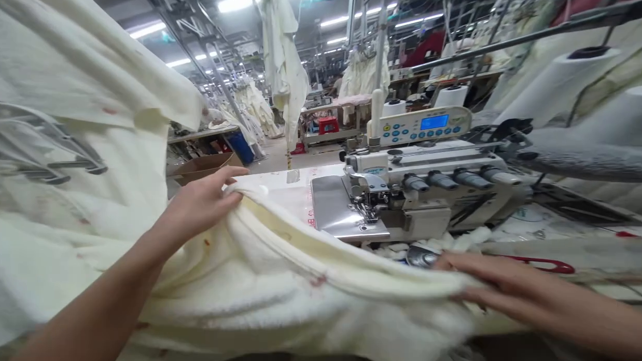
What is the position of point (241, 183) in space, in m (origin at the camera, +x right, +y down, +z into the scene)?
(-0.332, 0.017, 0.629)

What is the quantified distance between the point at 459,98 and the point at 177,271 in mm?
745

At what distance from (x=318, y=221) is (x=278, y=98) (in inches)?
43.78

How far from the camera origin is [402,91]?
10.982ft

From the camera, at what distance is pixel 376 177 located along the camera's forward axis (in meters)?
0.24

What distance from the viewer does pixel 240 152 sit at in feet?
8.35

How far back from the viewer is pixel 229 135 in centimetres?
214.8

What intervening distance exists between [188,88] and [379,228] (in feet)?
1.91

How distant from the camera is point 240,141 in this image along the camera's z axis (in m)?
2.24

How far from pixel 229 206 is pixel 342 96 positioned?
2984 millimetres

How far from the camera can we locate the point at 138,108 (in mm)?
284

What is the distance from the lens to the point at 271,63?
0.84 m

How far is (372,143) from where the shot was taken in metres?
0.27

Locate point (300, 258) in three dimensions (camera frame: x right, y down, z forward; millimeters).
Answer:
(-27, 129, 204)

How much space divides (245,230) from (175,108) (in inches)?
16.73

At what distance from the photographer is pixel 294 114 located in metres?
1.04

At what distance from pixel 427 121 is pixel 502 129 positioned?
113mm

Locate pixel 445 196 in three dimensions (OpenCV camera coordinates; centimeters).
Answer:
(20.3, 3.4, 31.3)
